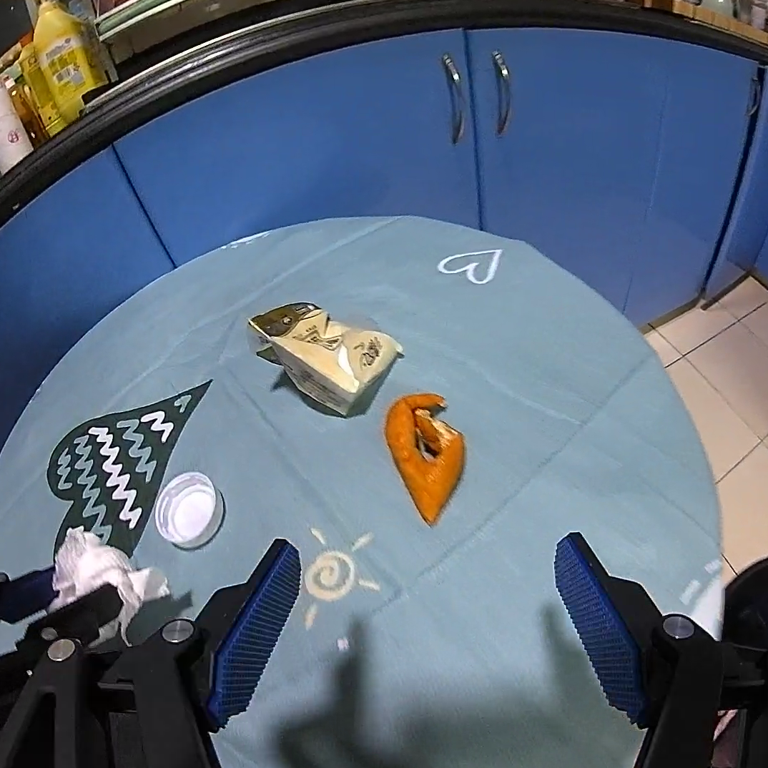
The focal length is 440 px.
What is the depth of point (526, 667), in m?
0.156
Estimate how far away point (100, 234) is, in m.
0.315
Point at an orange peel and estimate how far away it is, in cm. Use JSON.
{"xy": [425, 446], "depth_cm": 21.5}
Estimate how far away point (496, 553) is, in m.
0.186
